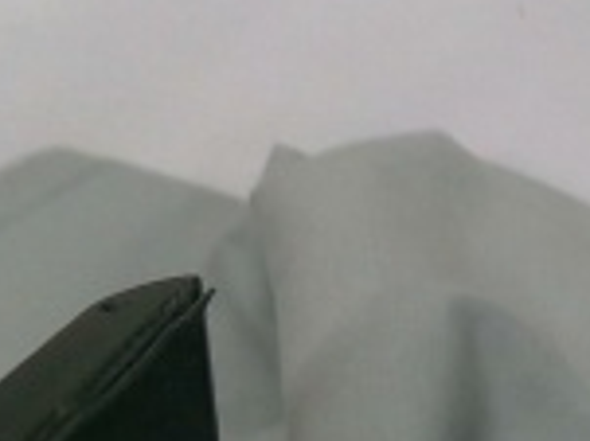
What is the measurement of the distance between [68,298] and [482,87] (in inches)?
6.04

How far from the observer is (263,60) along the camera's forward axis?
30.9 cm

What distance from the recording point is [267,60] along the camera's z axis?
30.9cm

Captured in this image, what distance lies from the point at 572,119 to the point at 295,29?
0.10 metres

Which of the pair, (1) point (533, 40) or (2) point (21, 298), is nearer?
(2) point (21, 298)

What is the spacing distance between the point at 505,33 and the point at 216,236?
0.423 ft

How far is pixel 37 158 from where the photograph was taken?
29.6cm

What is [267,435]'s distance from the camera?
23.6cm

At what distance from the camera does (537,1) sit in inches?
12.38

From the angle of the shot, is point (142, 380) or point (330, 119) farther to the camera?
point (330, 119)

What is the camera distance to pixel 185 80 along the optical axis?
0.31 metres

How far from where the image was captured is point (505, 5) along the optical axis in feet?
1.03

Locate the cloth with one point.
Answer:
(482, 388)

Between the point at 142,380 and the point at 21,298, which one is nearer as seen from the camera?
the point at 142,380

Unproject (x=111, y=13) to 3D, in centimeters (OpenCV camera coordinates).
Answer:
(-6.2, -7.2, 32.1)

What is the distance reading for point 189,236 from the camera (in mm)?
280

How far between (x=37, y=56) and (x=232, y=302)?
0.390 ft

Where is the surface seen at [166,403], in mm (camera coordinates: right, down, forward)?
(-12, 18, 87)
